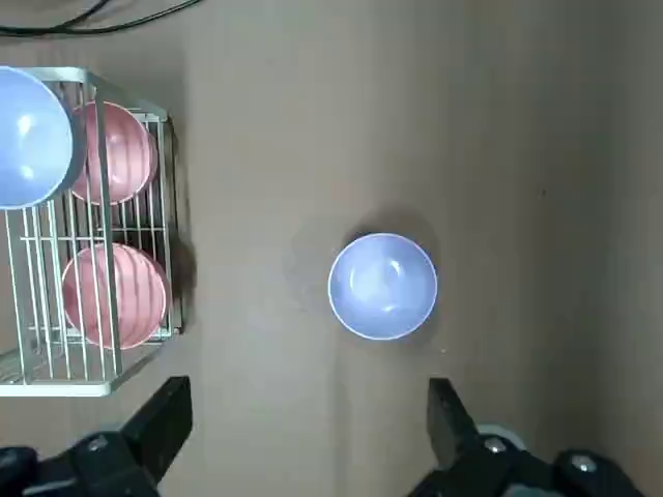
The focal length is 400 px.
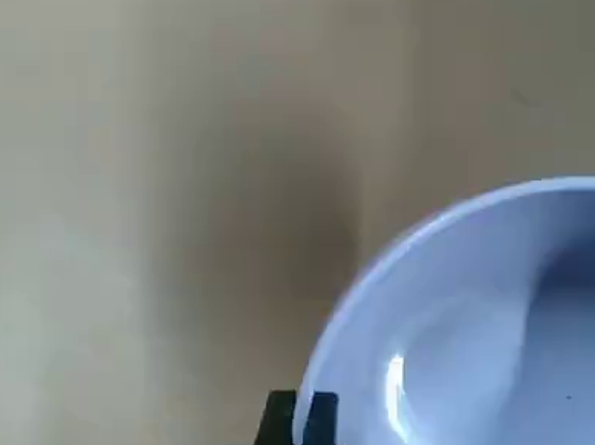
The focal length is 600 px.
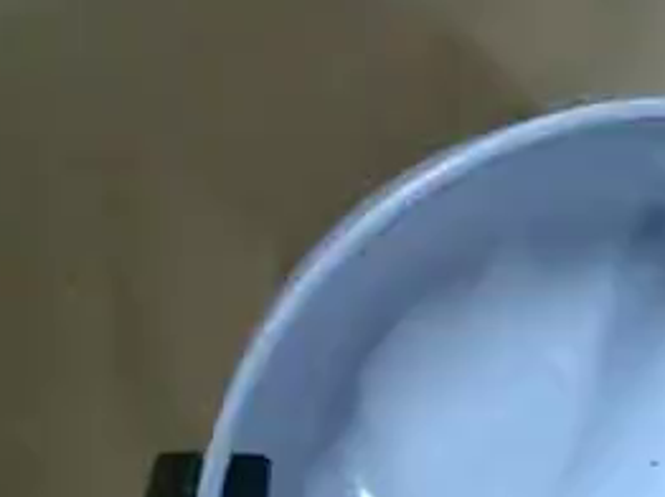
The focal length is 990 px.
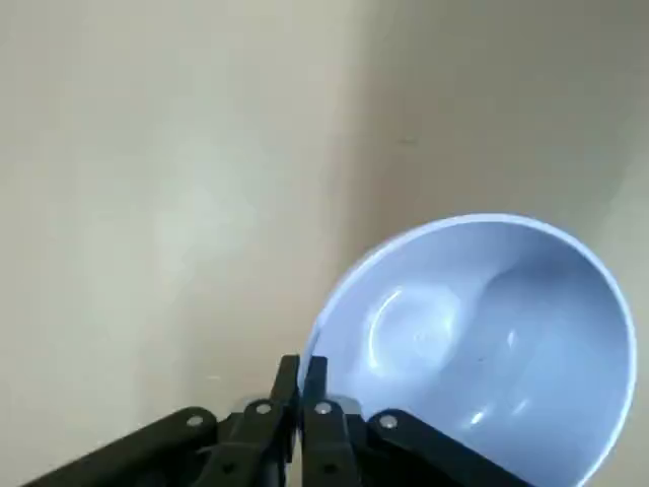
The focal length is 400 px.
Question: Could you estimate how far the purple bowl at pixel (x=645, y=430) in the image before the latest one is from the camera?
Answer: 0.191 metres or so.

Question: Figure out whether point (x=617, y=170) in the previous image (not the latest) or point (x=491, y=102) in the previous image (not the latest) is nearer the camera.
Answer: Should be point (x=617, y=170) in the previous image (not the latest).

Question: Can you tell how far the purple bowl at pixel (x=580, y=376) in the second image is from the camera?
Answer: Looks like 0.172 metres.

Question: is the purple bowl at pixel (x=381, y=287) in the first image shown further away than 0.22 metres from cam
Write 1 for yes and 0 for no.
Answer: 1

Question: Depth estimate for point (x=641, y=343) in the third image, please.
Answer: 0.184 metres or so.

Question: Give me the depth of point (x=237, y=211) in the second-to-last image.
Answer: About 0.195 metres.

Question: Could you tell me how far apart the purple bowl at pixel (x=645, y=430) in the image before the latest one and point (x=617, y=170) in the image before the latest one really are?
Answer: ~0.058 metres

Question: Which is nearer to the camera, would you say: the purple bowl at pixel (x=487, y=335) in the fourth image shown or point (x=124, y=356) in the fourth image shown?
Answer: The purple bowl at pixel (x=487, y=335) in the fourth image shown is nearer the lens.

